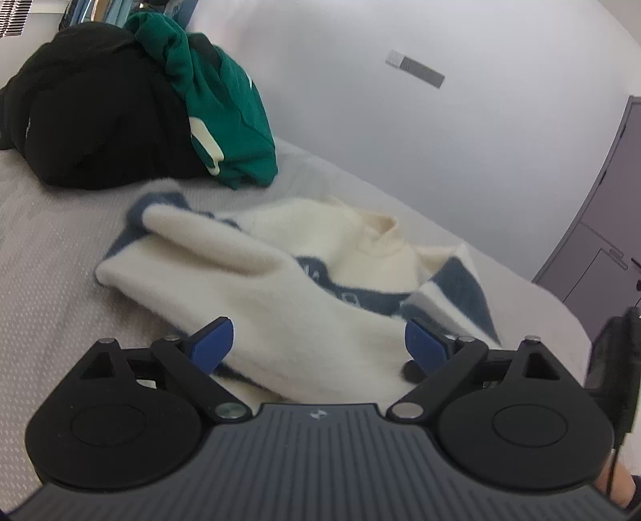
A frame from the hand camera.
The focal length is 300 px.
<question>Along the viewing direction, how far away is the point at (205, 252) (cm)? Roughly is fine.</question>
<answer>24cm</answer>
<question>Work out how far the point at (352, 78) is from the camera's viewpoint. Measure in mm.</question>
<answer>1495mm</answer>
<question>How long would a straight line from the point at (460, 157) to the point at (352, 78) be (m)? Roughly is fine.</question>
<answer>0.78m</answer>
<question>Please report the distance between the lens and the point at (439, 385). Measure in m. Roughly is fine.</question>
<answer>0.07m</answer>
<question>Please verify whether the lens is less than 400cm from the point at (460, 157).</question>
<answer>yep</answer>
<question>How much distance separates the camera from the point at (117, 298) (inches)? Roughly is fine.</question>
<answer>9in</answer>
